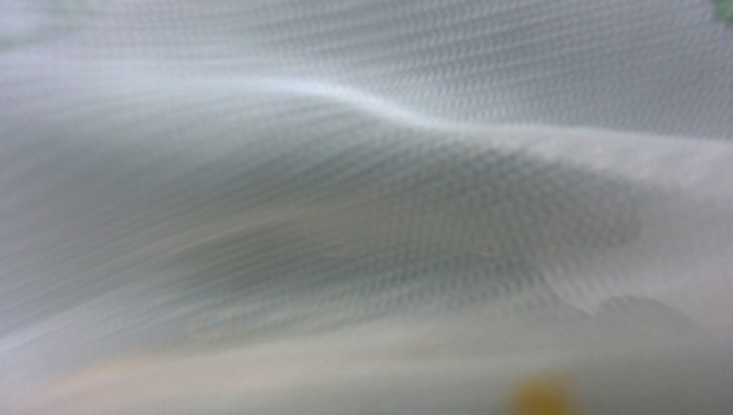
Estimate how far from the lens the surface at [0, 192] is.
124 mm

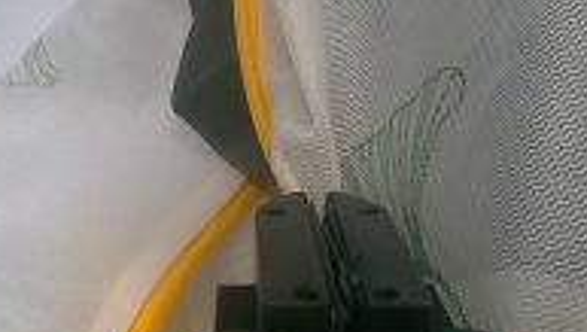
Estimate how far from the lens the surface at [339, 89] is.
153 mm

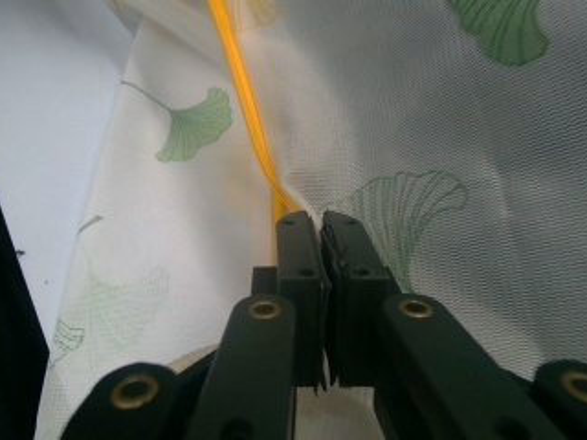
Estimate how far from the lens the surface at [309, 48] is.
166 mm

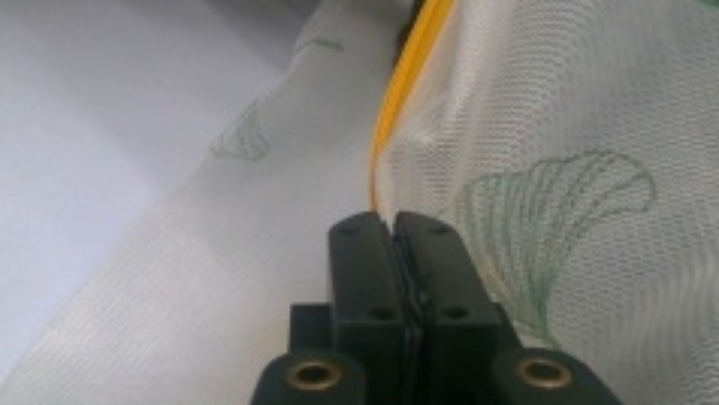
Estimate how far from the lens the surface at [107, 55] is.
219 mm

